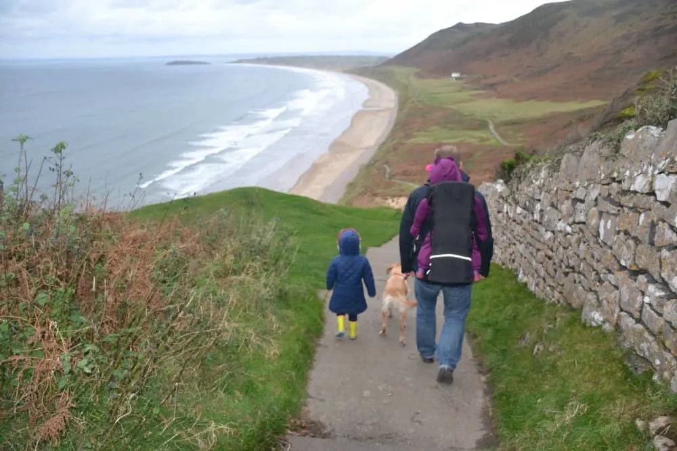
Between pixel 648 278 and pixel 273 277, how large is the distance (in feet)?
15.0

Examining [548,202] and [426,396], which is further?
[548,202]

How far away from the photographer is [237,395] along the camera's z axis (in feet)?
15.7

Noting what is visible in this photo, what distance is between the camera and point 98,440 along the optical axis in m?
3.57

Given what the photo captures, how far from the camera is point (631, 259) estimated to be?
14.3ft

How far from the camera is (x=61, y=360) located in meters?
3.79

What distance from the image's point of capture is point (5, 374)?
3.74 m

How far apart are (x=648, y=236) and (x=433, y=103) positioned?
7402 cm

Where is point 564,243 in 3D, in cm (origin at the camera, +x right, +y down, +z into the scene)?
(220, 17, 605)

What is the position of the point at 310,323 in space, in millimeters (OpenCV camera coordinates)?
(-315, 1102, 6984)

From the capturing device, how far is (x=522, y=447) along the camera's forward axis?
4086mm

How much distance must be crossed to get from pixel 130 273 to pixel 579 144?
15.5 feet

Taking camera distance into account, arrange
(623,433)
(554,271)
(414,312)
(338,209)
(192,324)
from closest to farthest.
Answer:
(623,433), (192,324), (554,271), (414,312), (338,209)

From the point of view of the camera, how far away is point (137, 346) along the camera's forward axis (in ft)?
14.8

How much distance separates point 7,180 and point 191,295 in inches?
1612

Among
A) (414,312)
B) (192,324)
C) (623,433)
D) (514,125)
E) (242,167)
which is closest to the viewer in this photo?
(623,433)

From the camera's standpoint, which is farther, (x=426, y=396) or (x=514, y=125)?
(x=514, y=125)

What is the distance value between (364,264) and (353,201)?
2594 cm

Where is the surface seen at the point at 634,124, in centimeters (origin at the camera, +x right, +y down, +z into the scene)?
(232, -79, 488)

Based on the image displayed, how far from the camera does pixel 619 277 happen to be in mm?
4516

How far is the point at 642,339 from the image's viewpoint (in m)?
4.08

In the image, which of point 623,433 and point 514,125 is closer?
point 623,433

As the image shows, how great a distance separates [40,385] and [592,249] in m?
4.26
